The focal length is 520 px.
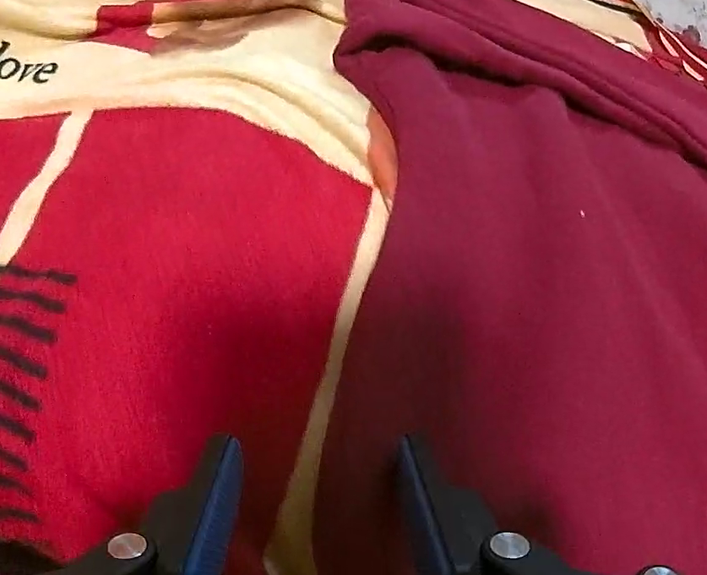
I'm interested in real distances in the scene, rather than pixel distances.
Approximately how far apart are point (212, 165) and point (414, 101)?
84 millimetres

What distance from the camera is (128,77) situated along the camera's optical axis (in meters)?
0.213

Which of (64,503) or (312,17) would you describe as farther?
(312,17)

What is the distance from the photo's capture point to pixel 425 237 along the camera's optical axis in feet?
0.522

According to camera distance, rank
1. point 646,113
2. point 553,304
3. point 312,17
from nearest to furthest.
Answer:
point 553,304
point 646,113
point 312,17

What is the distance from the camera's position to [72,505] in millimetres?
116

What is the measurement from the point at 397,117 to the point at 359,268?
6.9 centimetres

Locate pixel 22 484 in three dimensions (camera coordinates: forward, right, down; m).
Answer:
(0.116, -0.092, 0.054)

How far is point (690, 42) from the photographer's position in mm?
407

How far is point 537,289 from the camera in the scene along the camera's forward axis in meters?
0.152

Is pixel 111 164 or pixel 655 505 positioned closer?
pixel 655 505

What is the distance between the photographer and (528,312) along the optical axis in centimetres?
14.8

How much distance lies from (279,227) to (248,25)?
15.0 centimetres

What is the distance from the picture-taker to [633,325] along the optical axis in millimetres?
146

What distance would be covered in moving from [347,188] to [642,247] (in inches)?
4.34

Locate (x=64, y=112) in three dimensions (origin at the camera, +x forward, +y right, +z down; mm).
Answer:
(192, -124, -78)

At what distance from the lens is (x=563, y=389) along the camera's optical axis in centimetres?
13.4

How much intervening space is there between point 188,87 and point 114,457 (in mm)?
148

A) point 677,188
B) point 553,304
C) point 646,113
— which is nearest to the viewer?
point 553,304

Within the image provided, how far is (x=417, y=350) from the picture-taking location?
0.139 m

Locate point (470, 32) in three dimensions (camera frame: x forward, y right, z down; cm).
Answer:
(22.3, 5.7, -12.1)

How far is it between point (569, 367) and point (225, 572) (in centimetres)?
10.8
